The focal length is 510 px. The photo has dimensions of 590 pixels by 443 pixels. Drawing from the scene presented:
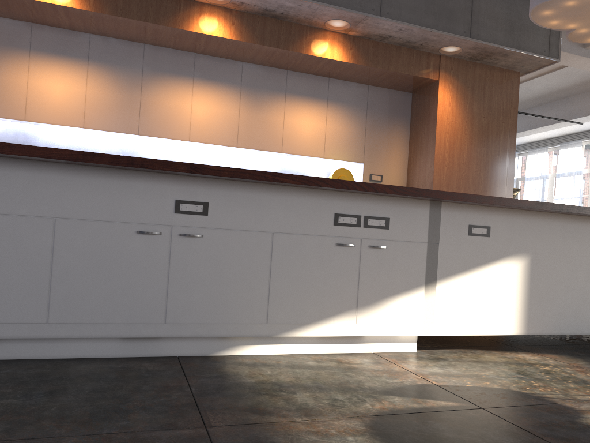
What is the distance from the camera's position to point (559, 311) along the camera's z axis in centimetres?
339

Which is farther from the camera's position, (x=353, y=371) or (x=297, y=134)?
(x=297, y=134)

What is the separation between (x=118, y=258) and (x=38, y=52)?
10.7 feet

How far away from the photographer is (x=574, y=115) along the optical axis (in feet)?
34.7

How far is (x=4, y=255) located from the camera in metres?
2.27

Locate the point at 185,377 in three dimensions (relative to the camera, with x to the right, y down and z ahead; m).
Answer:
(-0.57, 0.63, 2.22)

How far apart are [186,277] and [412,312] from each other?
132 centimetres

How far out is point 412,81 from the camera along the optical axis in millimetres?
5610

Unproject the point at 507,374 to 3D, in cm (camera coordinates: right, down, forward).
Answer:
(99, 74, 265)

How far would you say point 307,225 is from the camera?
9.07 feet

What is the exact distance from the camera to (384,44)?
5282mm

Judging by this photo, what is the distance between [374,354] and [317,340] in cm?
35

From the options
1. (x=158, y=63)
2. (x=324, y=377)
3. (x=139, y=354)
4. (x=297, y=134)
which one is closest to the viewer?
(x=324, y=377)

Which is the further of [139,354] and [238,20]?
[238,20]

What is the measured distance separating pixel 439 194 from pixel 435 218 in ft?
0.63

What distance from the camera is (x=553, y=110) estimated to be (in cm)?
1110

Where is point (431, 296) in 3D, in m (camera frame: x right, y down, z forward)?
(0.69, 0.38, 3.04)

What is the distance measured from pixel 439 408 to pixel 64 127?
4.35 meters

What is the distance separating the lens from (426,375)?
2.53 metres

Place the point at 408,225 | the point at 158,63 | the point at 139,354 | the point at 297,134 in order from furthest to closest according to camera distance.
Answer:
the point at 297,134, the point at 158,63, the point at 408,225, the point at 139,354

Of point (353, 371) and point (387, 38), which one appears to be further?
point (387, 38)

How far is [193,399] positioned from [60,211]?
110 cm

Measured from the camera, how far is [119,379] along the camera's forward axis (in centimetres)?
213
